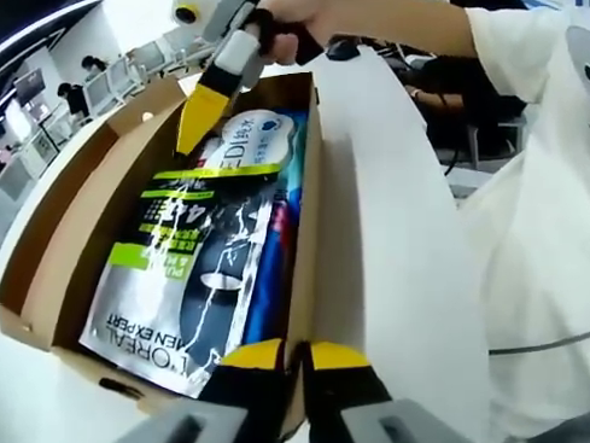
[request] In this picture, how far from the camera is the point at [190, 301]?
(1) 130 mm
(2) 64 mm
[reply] 1
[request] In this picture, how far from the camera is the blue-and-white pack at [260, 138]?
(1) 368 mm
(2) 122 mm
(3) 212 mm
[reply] 3
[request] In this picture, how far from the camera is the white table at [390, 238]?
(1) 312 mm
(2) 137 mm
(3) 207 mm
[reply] 3
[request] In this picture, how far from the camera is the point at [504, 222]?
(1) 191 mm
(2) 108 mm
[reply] 1
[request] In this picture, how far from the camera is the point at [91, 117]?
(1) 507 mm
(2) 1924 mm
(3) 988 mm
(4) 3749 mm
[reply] 2
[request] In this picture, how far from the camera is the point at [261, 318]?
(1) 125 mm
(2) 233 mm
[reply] 1
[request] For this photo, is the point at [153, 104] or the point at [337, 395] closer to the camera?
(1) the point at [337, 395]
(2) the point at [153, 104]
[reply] 1
